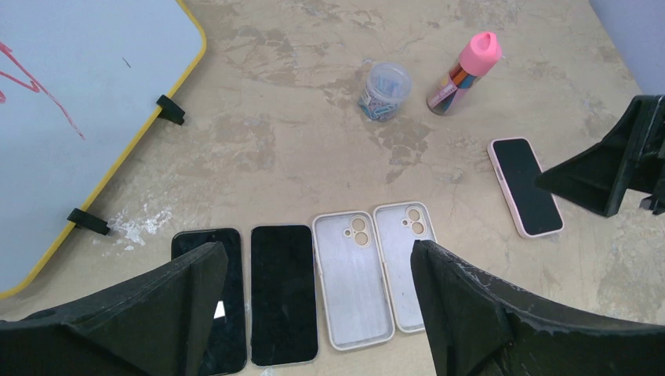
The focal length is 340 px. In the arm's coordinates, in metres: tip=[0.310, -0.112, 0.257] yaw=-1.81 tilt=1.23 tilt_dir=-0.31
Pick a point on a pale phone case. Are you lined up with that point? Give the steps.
Pale phone case: at (356, 303)
Going straight down, the gripper lands at: (282, 297)
Gap right in the image ~ 0.084 m
Gap up in the image ~ -0.005 m
Image right, in the arm's axes = (cos(yaw), sin(yaw)) = (cos(-1.81), sin(-1.81)) = (-0.237, -0.972)
Image up, in the arm's axes = (-sin(yaw), cos(yaw)) = (0.972, -0.237)
Move = gap right * image right + gap up * image up = 0.084 * (-0.237, -0.972) + (-0.005) * (0.972, -0.237) = (-0.025, -0.080) m
Goal = tip + move = (0.310, -0.112) + (-0.025, -0.080) = (0.285, -0.192) m
Distance to move = sqrt((-0.025)**2 + (-0.080)**2) = 0.084 m
Lined up (within 0.02 m)? 0.084 >= 0.02, so no
